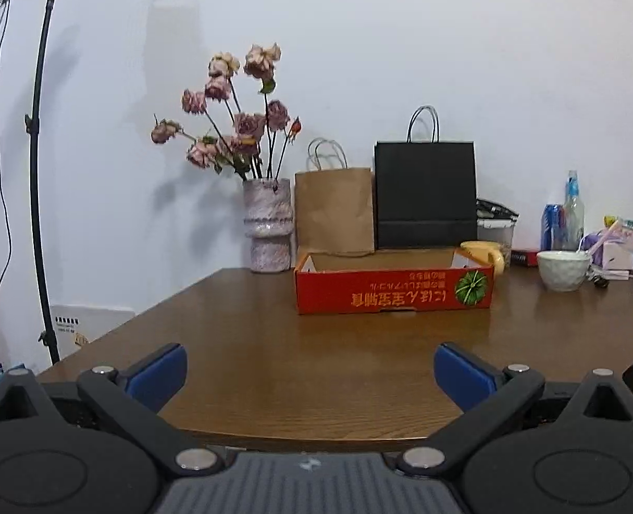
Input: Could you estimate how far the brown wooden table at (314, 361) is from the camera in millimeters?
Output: 436 millimeters
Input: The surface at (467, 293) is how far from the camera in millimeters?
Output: 594 millimeters
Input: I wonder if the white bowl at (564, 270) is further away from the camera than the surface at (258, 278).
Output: No
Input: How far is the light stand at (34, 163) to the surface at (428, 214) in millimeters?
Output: 1009 millimeters
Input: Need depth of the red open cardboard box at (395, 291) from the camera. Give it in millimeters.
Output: 599 millimeters
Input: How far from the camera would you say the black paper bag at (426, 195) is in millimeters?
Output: 914 millimeters
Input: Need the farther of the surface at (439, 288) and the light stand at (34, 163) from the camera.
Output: The light stand at (34, 163)
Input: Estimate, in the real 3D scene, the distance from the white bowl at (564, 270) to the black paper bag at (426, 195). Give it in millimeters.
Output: 388 millimeters
